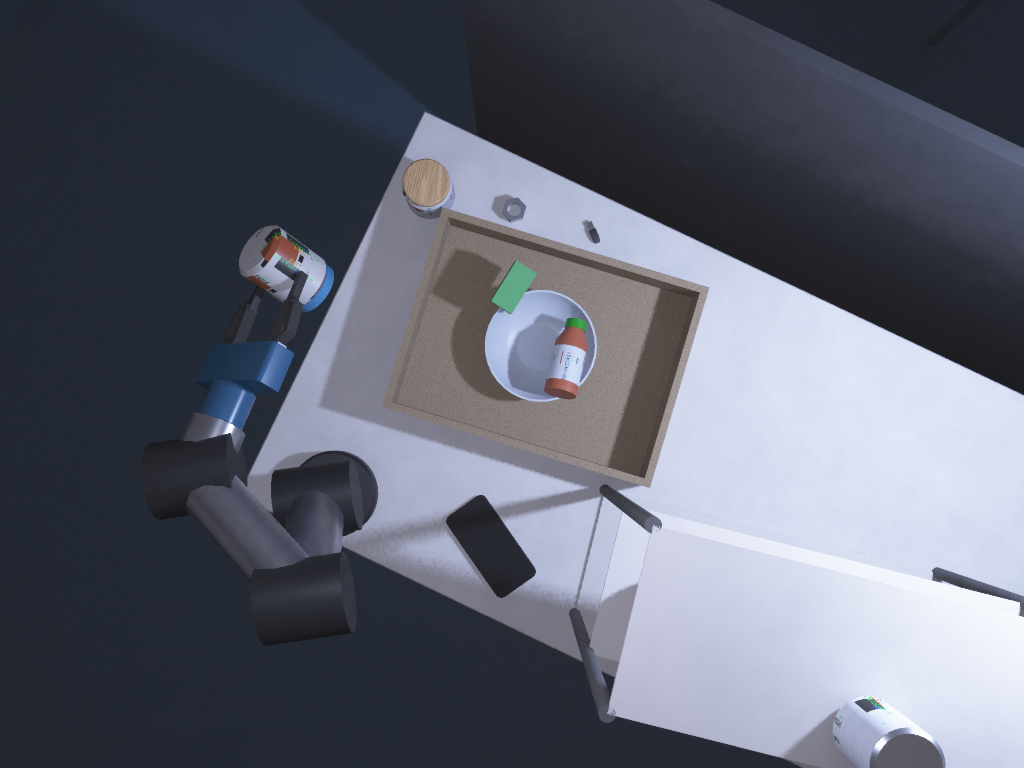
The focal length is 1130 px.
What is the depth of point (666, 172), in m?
2.01
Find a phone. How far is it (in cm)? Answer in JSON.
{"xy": [491, 546], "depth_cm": 167.0}
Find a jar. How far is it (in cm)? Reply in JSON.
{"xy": [428, 188], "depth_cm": 160.0}
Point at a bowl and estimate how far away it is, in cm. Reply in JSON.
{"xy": [533, 342], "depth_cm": 168.1}
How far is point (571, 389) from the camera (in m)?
1.59
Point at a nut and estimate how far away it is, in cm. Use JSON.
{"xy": [519, 204], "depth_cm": 167.9}
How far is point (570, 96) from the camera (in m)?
1.84
